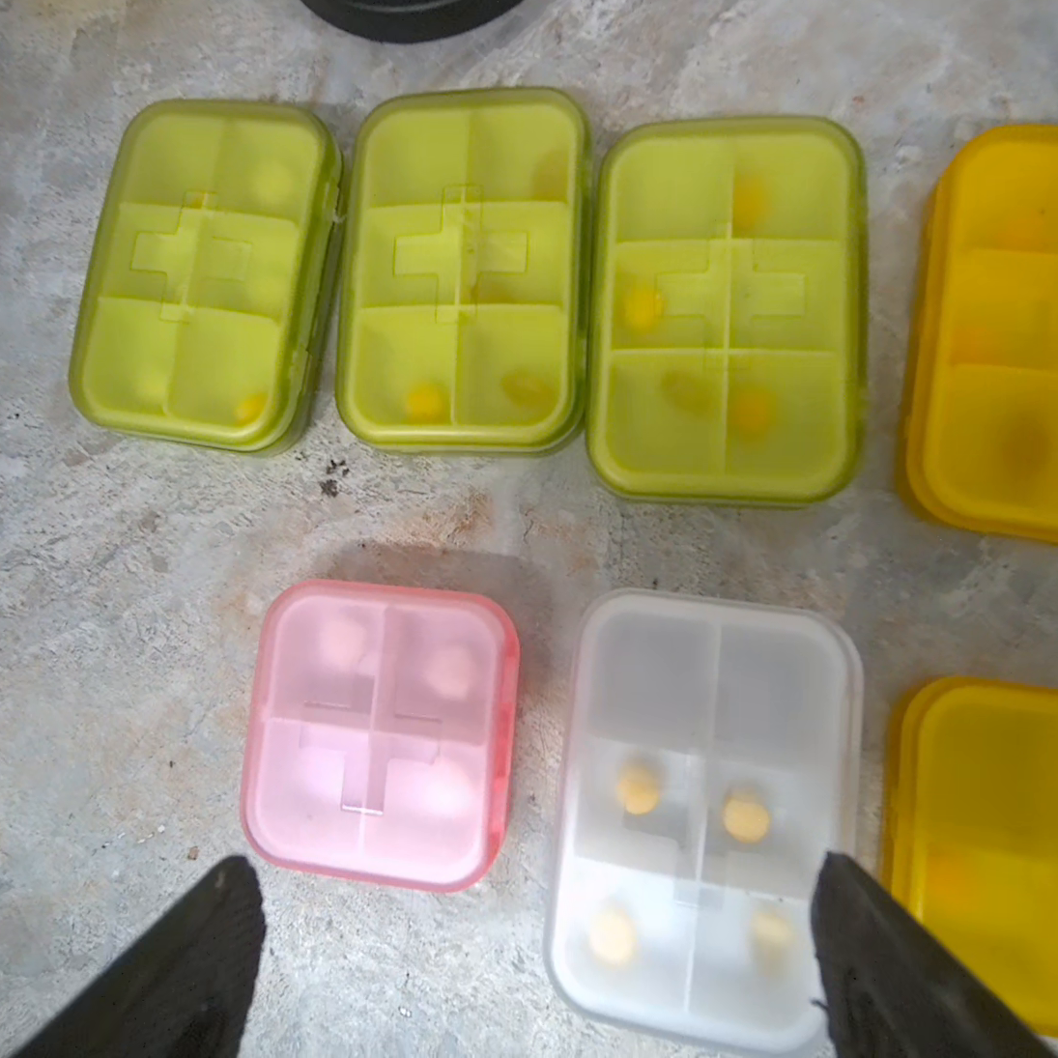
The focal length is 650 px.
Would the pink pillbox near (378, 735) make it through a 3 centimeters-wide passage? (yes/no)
No
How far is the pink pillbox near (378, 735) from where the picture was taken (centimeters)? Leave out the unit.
17
